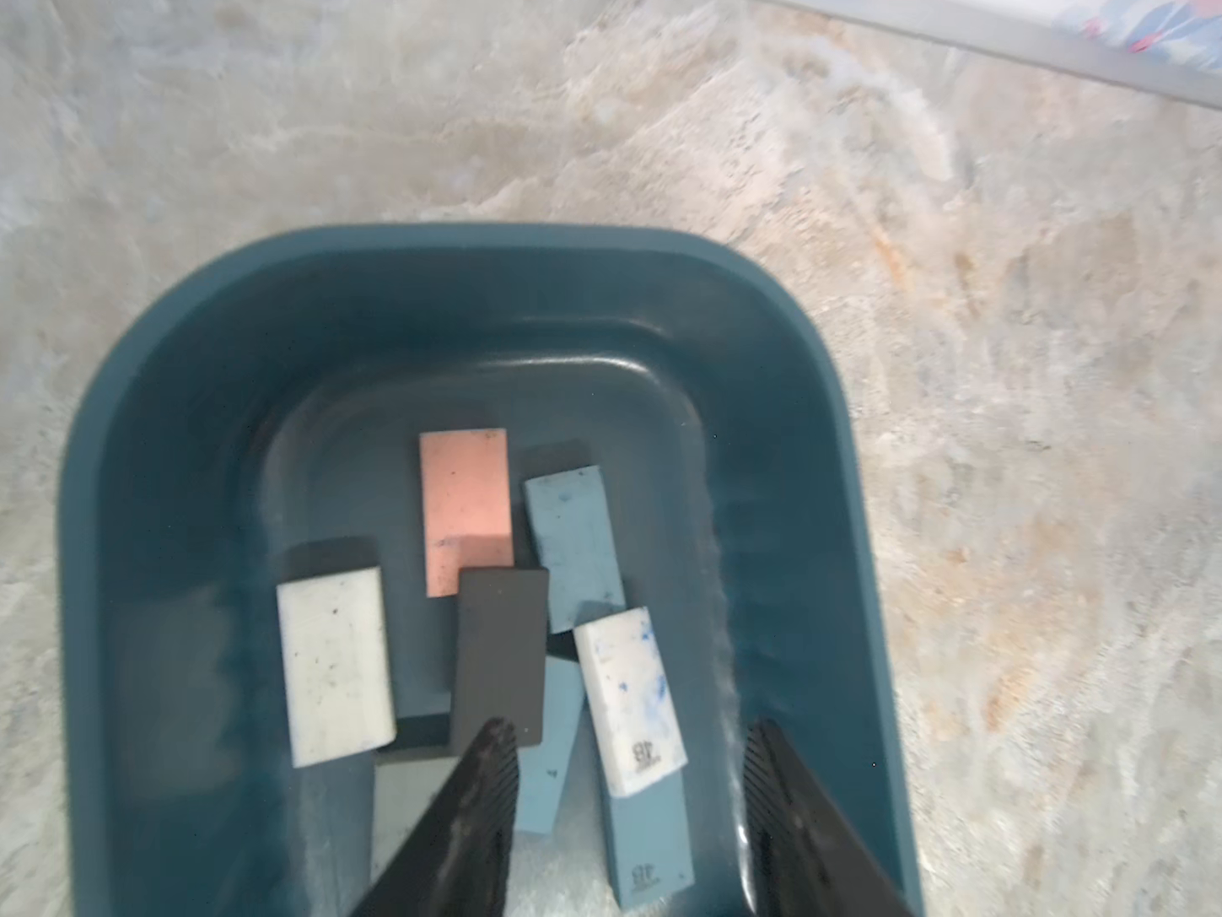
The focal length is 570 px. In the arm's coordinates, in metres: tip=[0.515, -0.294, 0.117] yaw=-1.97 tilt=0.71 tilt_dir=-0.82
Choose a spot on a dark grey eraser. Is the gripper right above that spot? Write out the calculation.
Dark grey eraser: at (498, 658)
Going straight down, the gripper lands at: (553, 652)
Gap right in the picture ≈ -0.015 m
Gap up in the picture ≈ 0.000 m
Picture right, in the arm's axes = (cos(yaw), sin(yaw)) = (cos(-1.97), sin(-1.97)) = (-0.389, -0.921)
Picture up, in the arm's axes = (-sin(yaw), cos(yaw)) = (0.921, -0.389)
Move = gap right × picture right + gap up × picture up = -0.015 × (-0.389, -0.921) + 0.000 × (0.921, -0.389) = (0.006, 0.014) m
Target = tip + move = (0.515, -0.294) + (0.006, 0.014) = (0.521, -0.280) m
Distance to move = √(0.006² + 0.014²) = 0.015 m
Lined up (within 0.02 m)? 0.015 < 0.02, so yes
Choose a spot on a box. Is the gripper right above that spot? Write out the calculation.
Box: at (99, 519)
Going straight down, the gripper lands at: (553, 652)
Gap right in the picture ≈ -0.088 m
Gap up in the picture ≈ 0.034 m
Picture right, in the arm's axes = (cos(yaw), sin(yaw)) = (cos(-1.97), sin(-1.97)) = (-0.389, -0.921)
Picture up, in the arm's axes = (-sin(yaw), cos(yaw)) = (0.921, -0.389)
Move = gap right × picture right + gap up × picture up = -0.088 × (-0.389, -0.921) + 0.034 × (0.921, -0.389) = (0.066, 0.068) m
Target = tip + move = (0.515, -0.294) + (0.066, 0.068) = (0.581, -0.226) m
Distance to move = √(0.066² + 0.068²) = 0.095 m
Lined up (within 0.02 m)? 0.095 ≥ 0.02, so no
